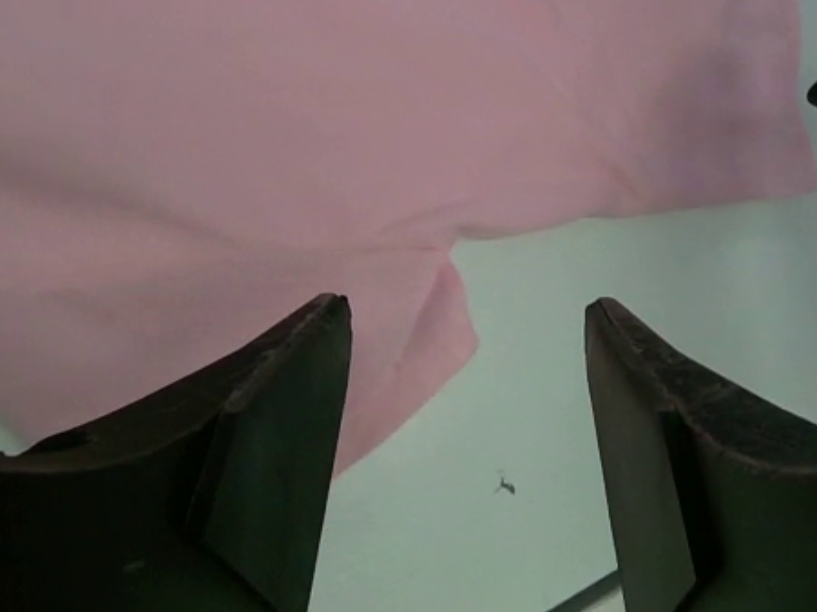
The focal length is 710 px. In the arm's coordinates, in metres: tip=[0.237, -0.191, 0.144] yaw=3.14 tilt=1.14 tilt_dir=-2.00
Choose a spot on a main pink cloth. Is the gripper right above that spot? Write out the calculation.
Main pink cloth: at (314, 42)
Going straight down, the gripper lands at: (230, 305)
Gap right in the image ≈ 0.028 m
Gap up in the image ≈ 0.100 m
Image right, in the arm's axes = (cos(yaw), sin(yaw)) = (cos(3.14), sin(3.14)) = (-1.000, 0.002)
Image up, in the arm's axes = (-sin(yaw), cos(yaw)) = (-0.002, -1.000)
Move = gap right × image right + gap up × image up = 0.028 × (-1.000, 0.002) + 0.100 × (-0.002, -1.000) = (-0.028, -0.100) m
Goal = tip + move = (0.237, -0.191) + (-0.028, -0.100) = (0.209, -0.291) m
Distance to move = √((-0.028)² + (-0.100)²) = 0.104 m
Lined up (within 0.02 m)? 0.104 ≥ 0.02, so no
